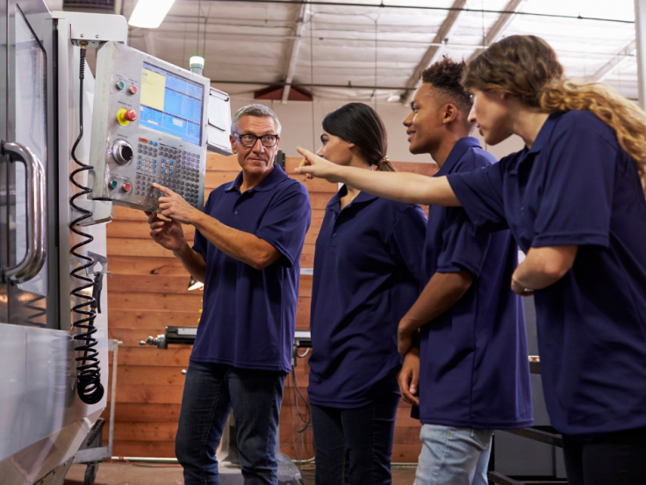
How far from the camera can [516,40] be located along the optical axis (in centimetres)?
125

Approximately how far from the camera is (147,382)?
503 cm

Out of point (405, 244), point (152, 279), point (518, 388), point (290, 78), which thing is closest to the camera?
point (518, 388)

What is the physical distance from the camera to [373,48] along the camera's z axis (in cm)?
703

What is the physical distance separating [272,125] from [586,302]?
1.36 metres

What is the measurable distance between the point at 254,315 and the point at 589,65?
6906mm

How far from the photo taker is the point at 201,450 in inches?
77.1

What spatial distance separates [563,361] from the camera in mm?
1080

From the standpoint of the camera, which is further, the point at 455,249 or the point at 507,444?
the point at 507,444

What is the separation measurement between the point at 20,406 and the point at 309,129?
279 inches

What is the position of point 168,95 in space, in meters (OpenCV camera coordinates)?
(-0.49, -0.46, 1.98)

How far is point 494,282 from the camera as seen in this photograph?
1455mm

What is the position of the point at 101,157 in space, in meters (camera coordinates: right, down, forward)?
(-0.62, -0.24, 1.74)

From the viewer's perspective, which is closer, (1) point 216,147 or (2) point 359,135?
(2) point 359,135

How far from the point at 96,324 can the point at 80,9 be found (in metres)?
1.65

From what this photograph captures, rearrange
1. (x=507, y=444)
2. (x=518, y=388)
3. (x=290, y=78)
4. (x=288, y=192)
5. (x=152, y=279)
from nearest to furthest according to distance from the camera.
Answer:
(x=518, y=388) → (x=288, y=192) → (x=507, y=444) → (x=152, y=279) → (x=290, y=78)

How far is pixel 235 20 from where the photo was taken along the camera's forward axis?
6.41 m

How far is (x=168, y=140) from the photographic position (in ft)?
6.45

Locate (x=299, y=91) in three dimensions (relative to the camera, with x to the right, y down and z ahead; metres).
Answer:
(-0.30, -1.93, 8.09)

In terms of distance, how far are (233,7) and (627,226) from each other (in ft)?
18.9

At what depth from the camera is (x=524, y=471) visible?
421 centimetres

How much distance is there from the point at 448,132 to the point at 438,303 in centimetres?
51

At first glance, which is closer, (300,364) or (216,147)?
(216,147)
